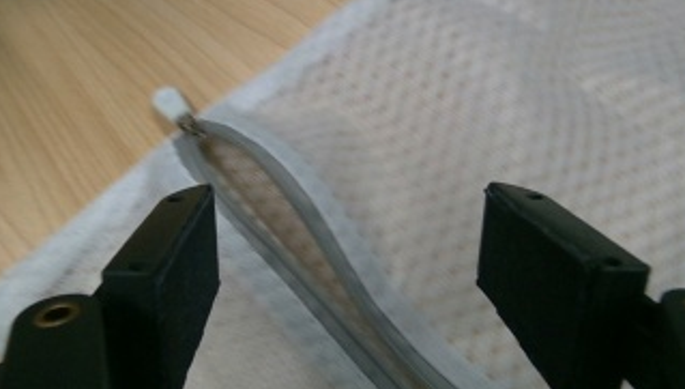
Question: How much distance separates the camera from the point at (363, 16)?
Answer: ~178 mm

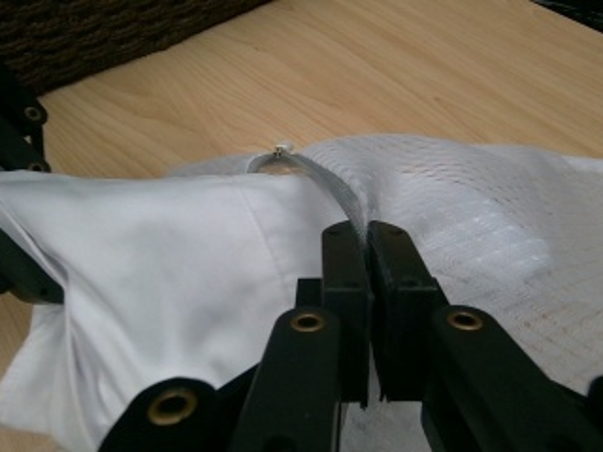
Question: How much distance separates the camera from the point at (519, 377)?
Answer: ~54 mm

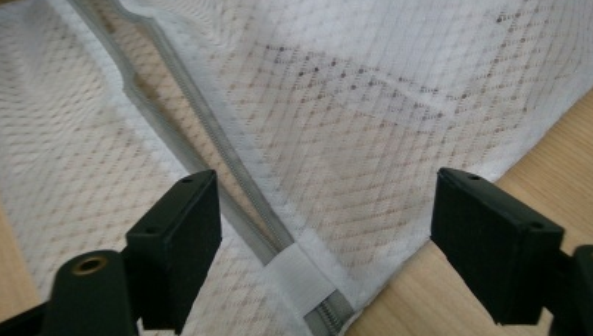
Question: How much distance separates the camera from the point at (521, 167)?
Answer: ~150 mm

